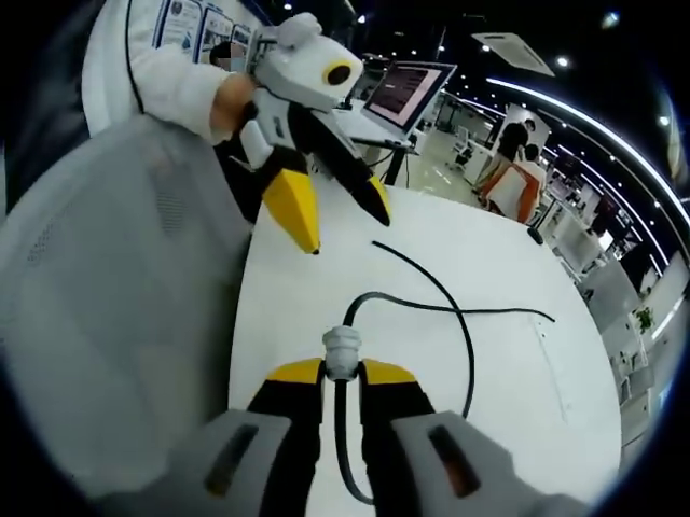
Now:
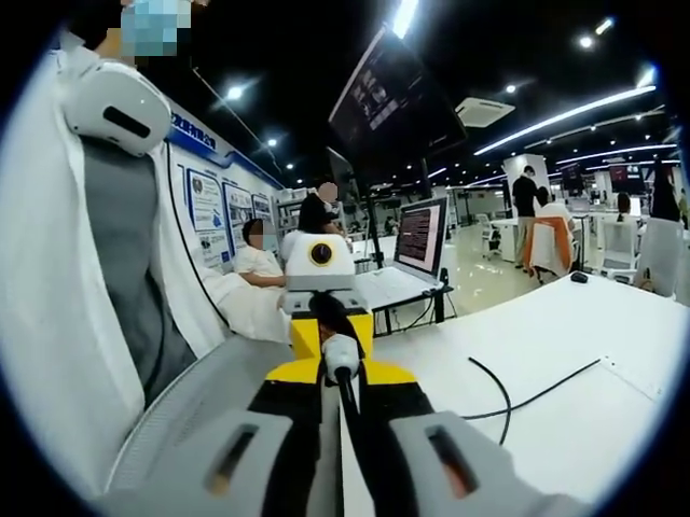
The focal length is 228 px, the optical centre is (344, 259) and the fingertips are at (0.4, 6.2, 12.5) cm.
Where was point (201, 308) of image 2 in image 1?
[115, 78]
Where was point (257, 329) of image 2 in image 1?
[175, 111]
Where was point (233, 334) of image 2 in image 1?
[142, 113]
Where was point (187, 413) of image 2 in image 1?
[52, 208]
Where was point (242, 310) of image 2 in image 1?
[163, 86]
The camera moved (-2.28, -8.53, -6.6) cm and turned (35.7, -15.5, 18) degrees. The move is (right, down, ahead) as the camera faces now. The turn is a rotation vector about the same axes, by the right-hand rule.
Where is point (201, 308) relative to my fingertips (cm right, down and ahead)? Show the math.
Same point in image 1: (115, 78)
Lens distortion: too large to triangulate
Depth ~ 26.0 cm
Right of the camera ~ -19.6 cm
Down from the camera ~ 6.8 cm
From the fingertips = (right, down, depth) - fingertips = (-19.6, 6.8, 26.0) - (0.4, 6.2, 12.5) = (-20.0, 0.6, 13.5) cm
Between the fingers? no
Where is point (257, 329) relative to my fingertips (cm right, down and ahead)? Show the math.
Same point in image 1: (175, 111)
Lens distortion: too large to triangulate
Depth ~ 29.7 cm
Right of the camera ~ -12.5 cm
Down from the camera ~ 10.0 cm
From the fingertips = (right, down, depth) - fingertips = (-12.5, 10.0, 29.7) - (0.4, 6.2, 12.5) = (-12.9, 3.8, 17.2) cm
Between the fingers? no
